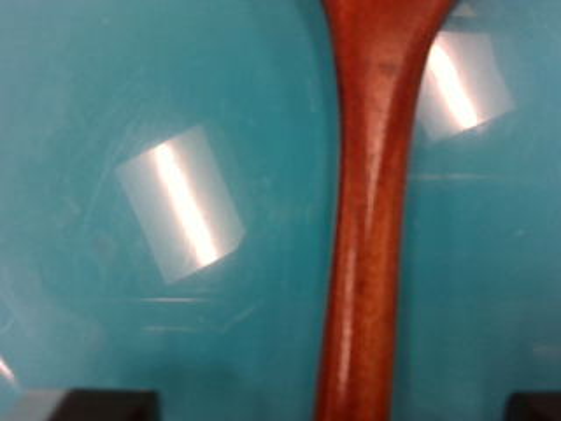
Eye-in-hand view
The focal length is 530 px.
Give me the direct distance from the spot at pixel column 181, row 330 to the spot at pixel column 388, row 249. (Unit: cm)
3
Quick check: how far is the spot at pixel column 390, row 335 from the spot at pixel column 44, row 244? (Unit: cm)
5
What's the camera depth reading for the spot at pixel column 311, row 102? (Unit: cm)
8
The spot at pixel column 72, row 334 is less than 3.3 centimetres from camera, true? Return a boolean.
False
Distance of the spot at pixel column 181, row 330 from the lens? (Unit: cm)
8
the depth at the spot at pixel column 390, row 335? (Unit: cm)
7
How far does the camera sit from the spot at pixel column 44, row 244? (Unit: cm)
8
